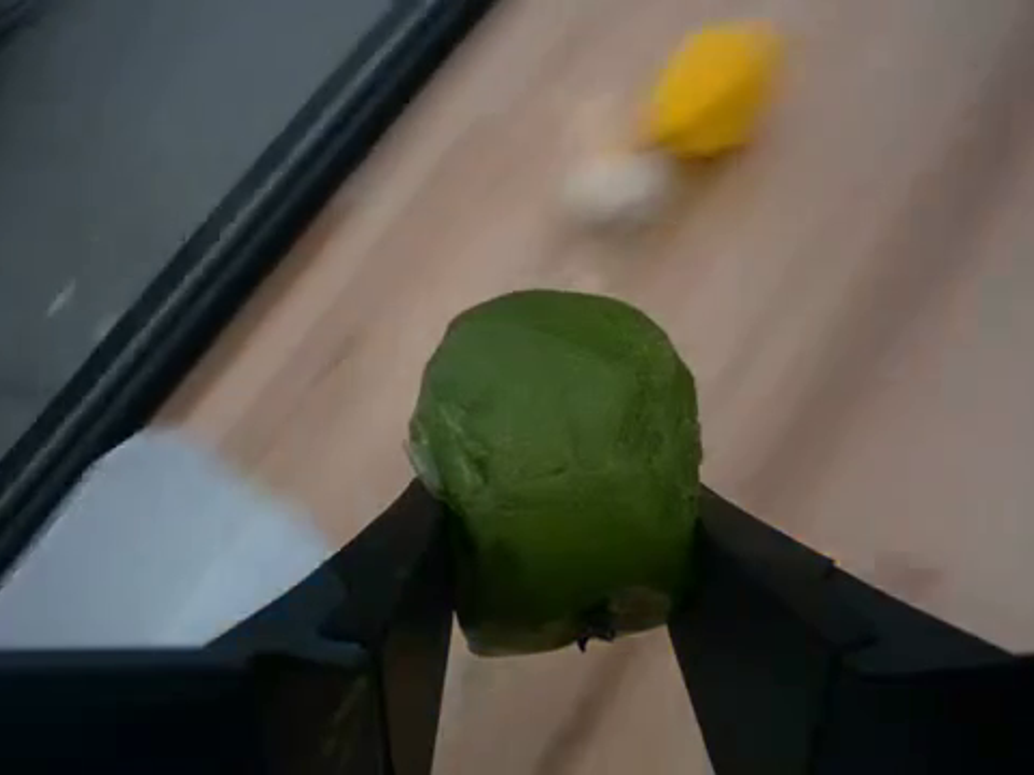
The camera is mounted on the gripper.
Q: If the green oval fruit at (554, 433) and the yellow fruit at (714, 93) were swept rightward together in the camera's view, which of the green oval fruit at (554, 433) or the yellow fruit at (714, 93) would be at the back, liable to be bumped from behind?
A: the green oval fruit
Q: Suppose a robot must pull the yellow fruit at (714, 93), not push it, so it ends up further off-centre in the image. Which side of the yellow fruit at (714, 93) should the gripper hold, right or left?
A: right
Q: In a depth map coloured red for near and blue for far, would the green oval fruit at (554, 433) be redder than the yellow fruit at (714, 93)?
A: yes
